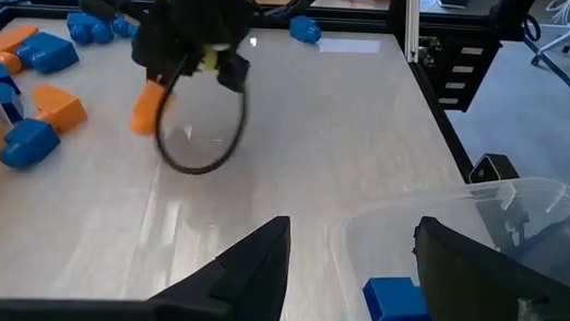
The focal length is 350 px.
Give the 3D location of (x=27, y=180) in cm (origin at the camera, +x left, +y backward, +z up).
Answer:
(29.1, -41.7, -2.3)

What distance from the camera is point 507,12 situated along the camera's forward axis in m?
0.685

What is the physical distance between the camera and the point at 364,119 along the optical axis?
0.513 meters

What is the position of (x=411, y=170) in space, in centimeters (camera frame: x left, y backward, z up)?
(-16.3, -44.5, -1.3)

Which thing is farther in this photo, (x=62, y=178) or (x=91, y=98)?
(x=91, y=98)

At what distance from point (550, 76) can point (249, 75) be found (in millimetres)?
2396

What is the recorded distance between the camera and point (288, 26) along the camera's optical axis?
2.276ft

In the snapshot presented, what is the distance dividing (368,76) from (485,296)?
565mm

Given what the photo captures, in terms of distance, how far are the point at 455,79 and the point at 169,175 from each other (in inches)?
25.37

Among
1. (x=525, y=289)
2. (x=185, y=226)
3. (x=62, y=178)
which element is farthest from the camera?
(x=62, y=178)

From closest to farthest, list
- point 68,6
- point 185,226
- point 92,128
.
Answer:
point 185,226 → point 92,128 → point 68,6

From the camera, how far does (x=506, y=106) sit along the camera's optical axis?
1.916 m

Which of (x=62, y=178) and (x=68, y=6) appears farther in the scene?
(x=68, y=6)

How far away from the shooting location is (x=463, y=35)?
27.40 inches

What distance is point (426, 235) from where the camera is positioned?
89 millimetres

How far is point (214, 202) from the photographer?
1.323 feet

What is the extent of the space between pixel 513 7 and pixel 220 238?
715mm

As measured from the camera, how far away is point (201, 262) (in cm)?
35.2

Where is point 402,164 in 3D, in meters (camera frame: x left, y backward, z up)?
(-0.154, -0.453, -0.005)

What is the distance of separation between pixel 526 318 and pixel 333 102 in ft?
1.651

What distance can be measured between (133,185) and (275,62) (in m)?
0.317

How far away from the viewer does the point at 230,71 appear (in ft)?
1.349

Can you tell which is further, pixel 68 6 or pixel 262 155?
pixel 68 6
